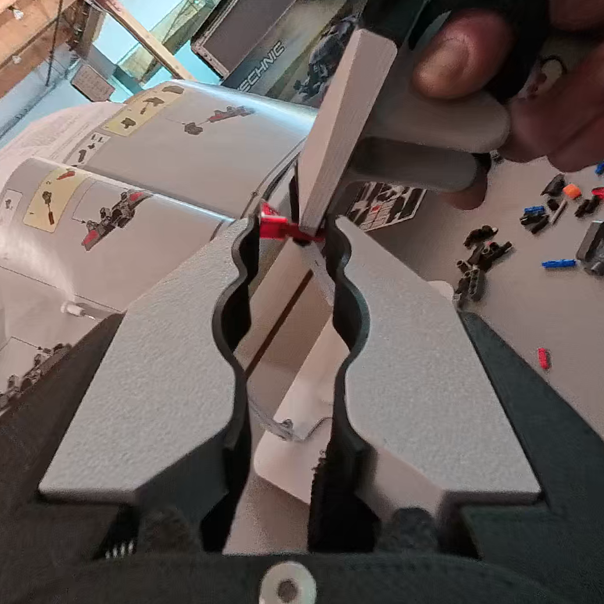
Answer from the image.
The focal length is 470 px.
> Has the point at (330, 114) got more than 7 cm of space between it and the camera? Yes or no?
yes
> Has the point at (531, 14) got more than 8 cm of space between it and the camera? Yes or no?
yes
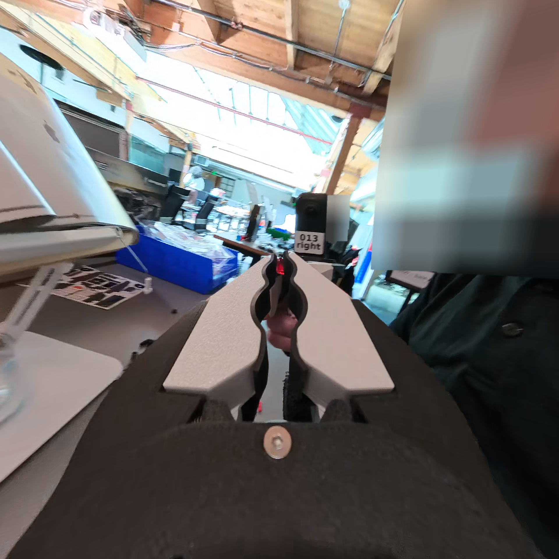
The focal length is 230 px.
> Has the point at (112, 348) got more than 50 cm of space between it and the camera? Yes or no?
no
> Has the point at (239, 66) got more than 210 cm of space between it and the camera? Yes or no?
yes
